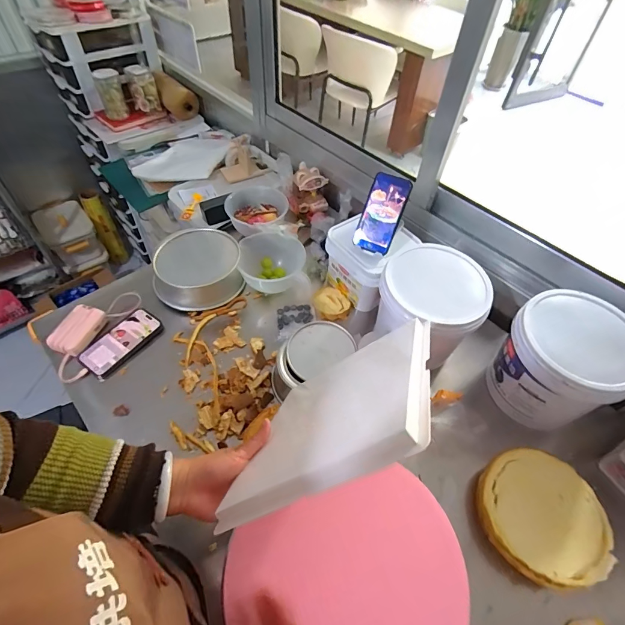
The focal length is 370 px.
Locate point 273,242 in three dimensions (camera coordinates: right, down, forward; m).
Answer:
(-0.093, -0.170, 0.878)

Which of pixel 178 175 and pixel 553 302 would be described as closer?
pixel 553 302

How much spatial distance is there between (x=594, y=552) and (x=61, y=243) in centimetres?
189.7

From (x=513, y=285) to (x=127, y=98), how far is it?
1.38 m

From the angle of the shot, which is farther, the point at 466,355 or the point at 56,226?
the point at 56,226

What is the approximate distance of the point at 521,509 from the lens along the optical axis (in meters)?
0.58

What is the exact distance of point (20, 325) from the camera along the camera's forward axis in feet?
5.10

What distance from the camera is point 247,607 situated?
0.41 metres

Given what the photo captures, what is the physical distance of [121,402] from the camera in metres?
0.71

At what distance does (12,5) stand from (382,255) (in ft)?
5.57

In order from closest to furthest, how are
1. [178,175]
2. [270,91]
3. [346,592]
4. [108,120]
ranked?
[346,592]
[270,91]
[178,175]
[108,120]

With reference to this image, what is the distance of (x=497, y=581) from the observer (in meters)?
0.57

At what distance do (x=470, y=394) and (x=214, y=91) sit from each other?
1273 millimetres

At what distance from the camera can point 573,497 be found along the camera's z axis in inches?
23.07

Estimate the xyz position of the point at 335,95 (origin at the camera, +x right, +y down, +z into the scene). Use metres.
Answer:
(0.156, -1.480, 2.470)

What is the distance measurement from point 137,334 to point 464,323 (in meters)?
0.64

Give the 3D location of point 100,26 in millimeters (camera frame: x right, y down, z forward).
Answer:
(-731, -987, 1259)

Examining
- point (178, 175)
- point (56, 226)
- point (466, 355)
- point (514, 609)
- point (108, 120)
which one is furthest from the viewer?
point (56, 226)

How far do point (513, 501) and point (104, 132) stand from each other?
1.58m

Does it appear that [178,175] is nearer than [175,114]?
Yes

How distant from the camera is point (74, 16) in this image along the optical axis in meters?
1.24

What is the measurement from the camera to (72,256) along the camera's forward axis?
1601 mm

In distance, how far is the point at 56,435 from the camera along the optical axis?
41.6 centimetres
